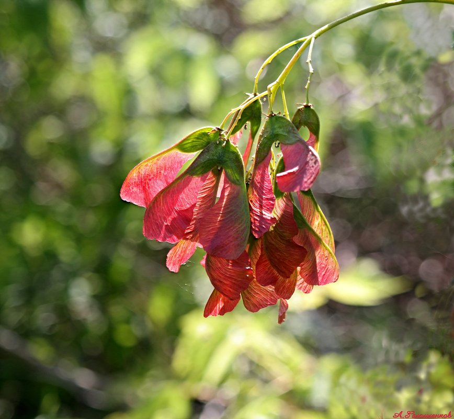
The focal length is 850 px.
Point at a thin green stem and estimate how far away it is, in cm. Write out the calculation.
Pixel: (310, 69)
Edges: (307, 103), (312, 37)
Apparent size = sqrt((312 - 307)^2 + (103 - 37)^2) = 66 px
Actual size: about 1.6 cm
Distance = focal length * actual size / apparent size = 850 * 1.6 / 66 = 20.6 cm
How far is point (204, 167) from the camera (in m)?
0.19
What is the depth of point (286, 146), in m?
0.19
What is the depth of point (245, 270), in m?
0.19
